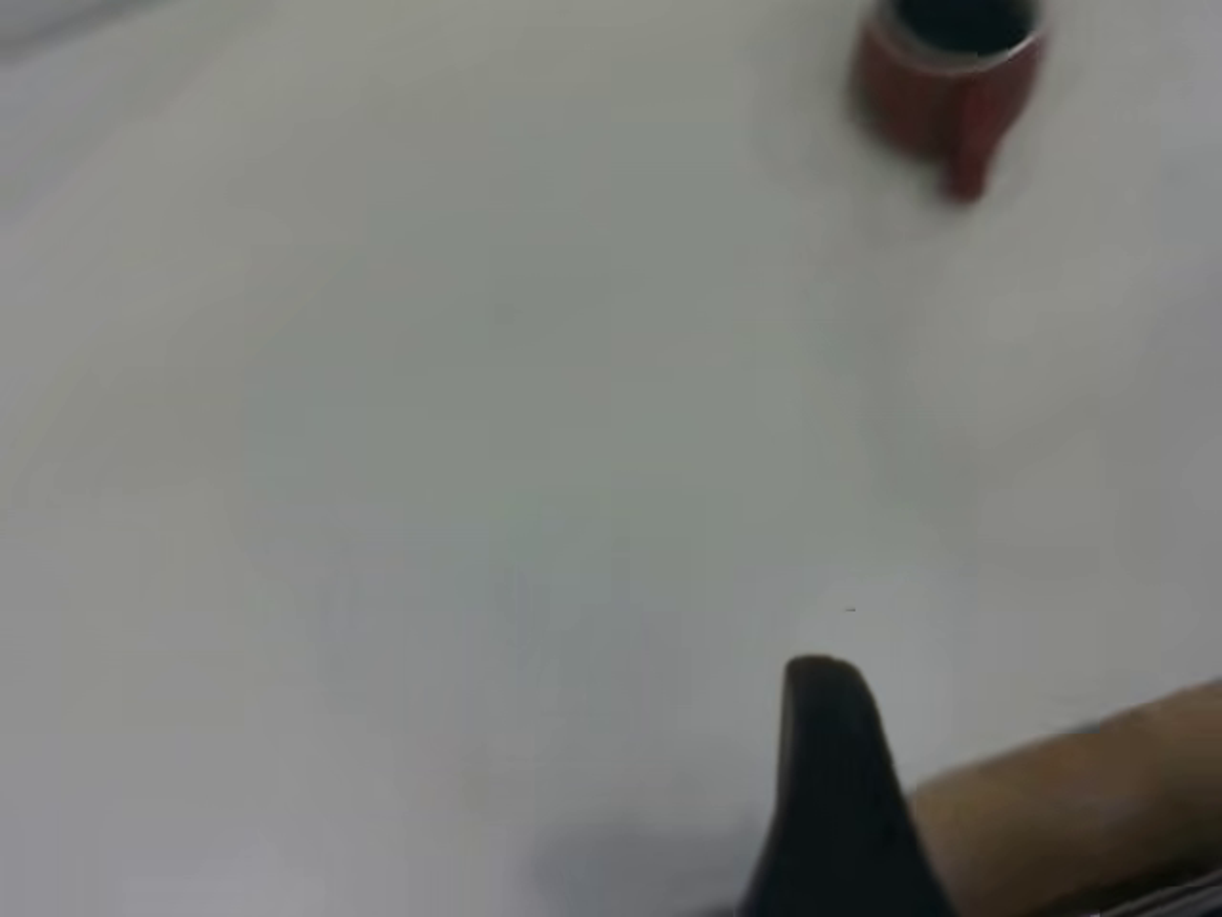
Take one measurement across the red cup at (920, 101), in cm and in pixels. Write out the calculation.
True span ≈ 7.8 cm
Endpoints: (863, 101), (1026, 101)
Span in pixels = 1026 − 863 = 163 px
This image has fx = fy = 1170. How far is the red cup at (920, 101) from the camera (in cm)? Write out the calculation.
Distance = focal length × true span / span in pixels = 1170 × 7.8 / 163 = 56.0 cm
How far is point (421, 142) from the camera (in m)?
0.675
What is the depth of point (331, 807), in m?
0.594
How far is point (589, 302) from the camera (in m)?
0.640
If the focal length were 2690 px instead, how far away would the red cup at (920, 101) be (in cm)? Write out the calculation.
Distance = focal length × true span / span in pixels = 2690 × 7.8 / 163 = 128.7 cm
